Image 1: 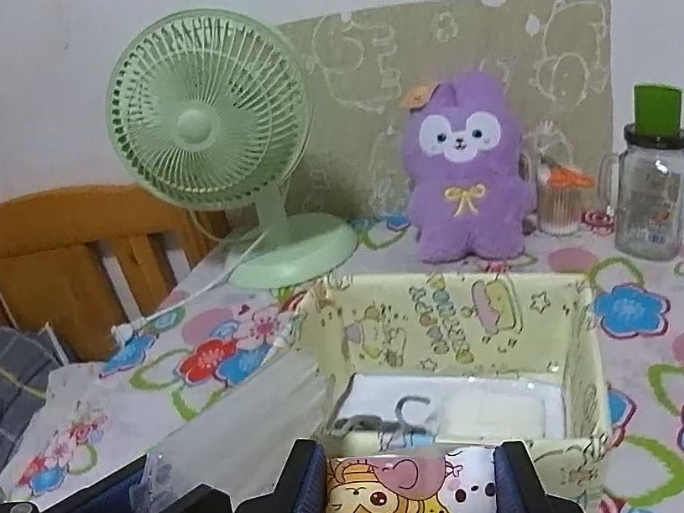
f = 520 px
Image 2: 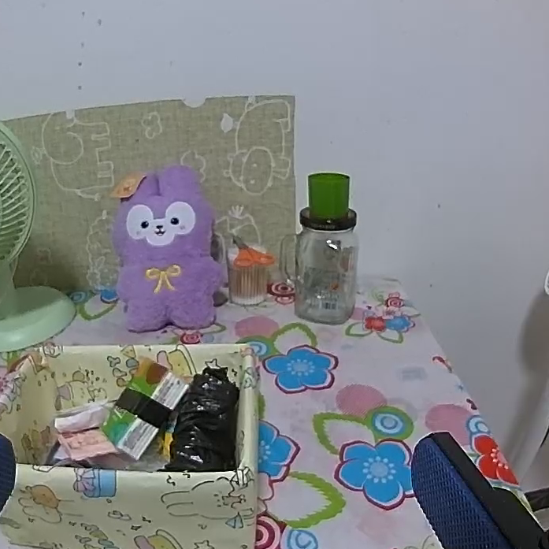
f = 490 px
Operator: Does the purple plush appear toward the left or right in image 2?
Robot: left
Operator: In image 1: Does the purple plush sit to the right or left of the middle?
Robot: right
